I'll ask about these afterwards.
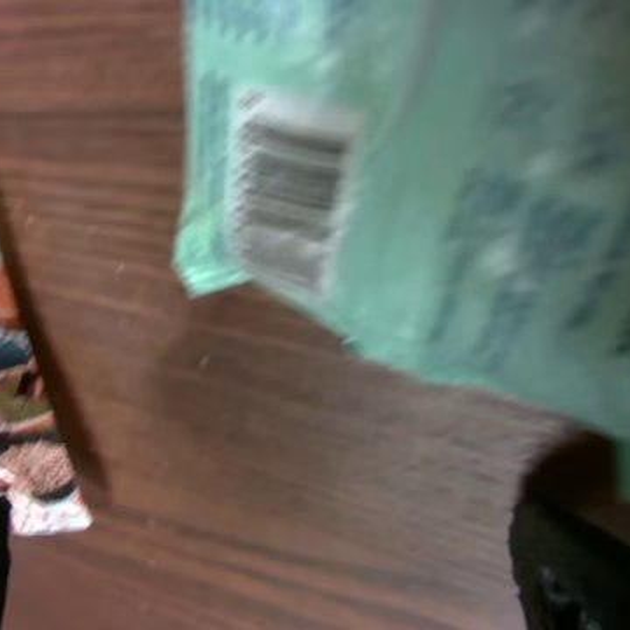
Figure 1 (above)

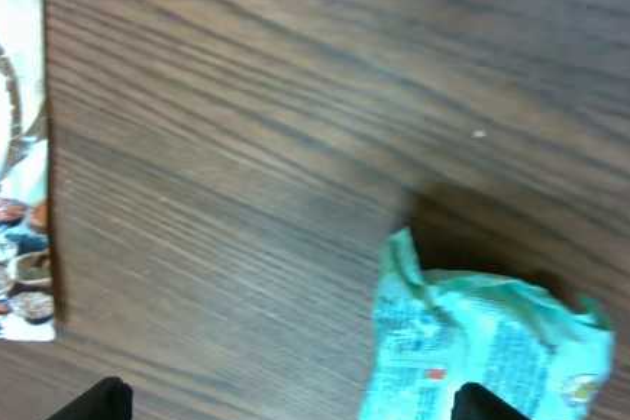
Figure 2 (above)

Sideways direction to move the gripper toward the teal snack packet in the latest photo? right
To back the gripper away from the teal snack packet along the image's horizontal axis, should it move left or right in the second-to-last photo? left
